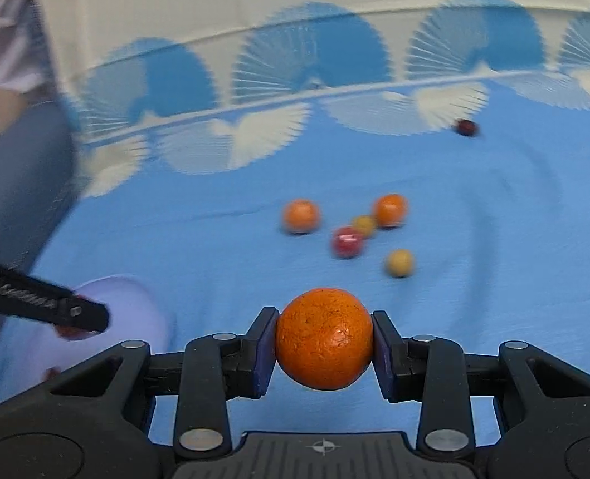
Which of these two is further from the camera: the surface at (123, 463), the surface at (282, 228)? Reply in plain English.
Between the surface at (123, 463) and the surface at (282, 228), the object deeper in the scene is the surface at (282, 228).
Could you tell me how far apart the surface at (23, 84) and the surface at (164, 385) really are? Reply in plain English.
The distance separating the surface at (23, 84) and the surface at (164, 385) is roughly 90.2 centimetres.
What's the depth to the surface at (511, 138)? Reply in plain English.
The surface at (511, 138) is at a depth of 50.0 centimetres.
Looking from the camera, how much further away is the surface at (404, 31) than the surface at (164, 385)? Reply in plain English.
The extra depth of the surface at (404, 31) over the surface at (164, 385) is 53.2 centimetres.
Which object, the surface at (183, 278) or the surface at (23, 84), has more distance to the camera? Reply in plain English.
Between the surface at (183, 278) and the surface at (23, 84), the object deeper in the scene is the surface at (23, 84).
